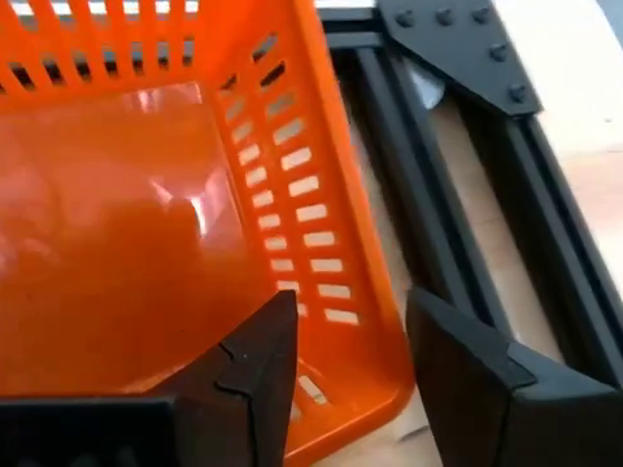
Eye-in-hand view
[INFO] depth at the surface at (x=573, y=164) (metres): 0.208
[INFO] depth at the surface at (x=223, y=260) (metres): 0.143
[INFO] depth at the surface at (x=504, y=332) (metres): 0.145
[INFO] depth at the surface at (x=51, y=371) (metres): 0.122
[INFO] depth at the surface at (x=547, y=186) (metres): 0.173
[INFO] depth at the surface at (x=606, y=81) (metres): 0.234
